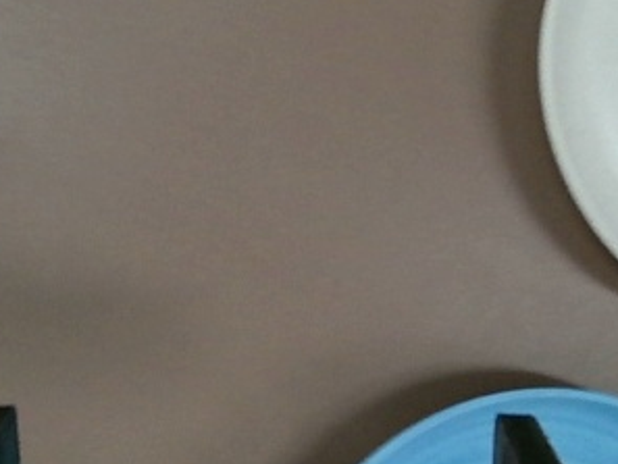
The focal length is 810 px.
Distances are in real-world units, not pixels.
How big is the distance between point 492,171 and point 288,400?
11.9 cm

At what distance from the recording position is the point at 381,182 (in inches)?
12.39

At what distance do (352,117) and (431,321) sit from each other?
85 millimetres

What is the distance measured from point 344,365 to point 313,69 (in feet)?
0.375

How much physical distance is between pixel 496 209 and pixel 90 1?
178 millimetres

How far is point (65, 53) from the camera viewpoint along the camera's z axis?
11.89 inches

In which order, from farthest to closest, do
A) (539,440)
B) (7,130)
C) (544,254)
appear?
(544,254)
(7,130)
(539,440)

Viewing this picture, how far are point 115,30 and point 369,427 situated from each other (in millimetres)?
180

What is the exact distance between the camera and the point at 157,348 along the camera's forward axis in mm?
307

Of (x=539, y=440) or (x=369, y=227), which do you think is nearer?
(x=539, y=440)

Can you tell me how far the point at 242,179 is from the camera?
309 millimetres

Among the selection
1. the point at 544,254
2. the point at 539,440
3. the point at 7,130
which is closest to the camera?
the point at 539,440

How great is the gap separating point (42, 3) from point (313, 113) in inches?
4.41

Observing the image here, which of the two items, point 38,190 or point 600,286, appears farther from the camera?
point 600,286

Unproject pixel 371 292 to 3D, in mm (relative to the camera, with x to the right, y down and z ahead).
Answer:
(24, 22, 315)

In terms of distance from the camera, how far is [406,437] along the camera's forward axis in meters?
0.289

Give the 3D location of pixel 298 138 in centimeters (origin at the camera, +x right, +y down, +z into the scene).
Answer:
(-0.4, -3.7, 31.1)

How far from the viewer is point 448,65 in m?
0.317

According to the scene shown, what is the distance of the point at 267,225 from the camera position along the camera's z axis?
1.018ft

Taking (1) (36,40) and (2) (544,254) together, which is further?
(2) (544,254)

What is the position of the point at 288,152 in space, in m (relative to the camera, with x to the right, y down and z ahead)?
(-0.008, -0.031, 0.311)

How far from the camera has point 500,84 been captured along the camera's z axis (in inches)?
12.55

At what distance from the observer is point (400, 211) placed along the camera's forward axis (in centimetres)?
31.6
